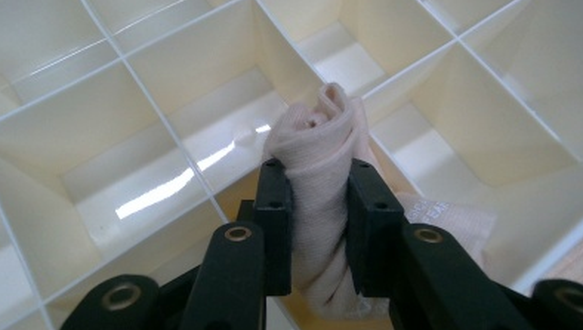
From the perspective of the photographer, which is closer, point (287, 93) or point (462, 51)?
point (462, 51)

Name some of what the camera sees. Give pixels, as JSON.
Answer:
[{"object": "cream divided tray", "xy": [154, 105]}]

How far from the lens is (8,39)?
0.151m

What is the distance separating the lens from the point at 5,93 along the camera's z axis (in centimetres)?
16.0

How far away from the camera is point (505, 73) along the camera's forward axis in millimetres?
178

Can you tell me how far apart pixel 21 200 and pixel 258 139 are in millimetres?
99

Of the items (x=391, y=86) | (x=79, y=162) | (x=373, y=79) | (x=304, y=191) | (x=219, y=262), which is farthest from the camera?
(x=373, y=79)

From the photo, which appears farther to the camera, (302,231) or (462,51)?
(462,51)

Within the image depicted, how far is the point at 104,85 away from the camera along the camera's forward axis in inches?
4.97

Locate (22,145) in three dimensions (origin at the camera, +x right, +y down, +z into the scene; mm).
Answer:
(-108, -8, 125)

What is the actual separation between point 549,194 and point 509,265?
0.044 meters

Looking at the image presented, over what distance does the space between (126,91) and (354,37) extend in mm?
124

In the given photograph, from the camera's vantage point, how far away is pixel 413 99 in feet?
0.563

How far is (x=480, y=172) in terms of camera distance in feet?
0.538

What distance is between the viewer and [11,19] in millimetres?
145

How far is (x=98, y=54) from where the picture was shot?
0.175m

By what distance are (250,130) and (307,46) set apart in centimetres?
6.0

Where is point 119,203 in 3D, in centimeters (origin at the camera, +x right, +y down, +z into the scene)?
(-8.3, 1.8, 15.1)
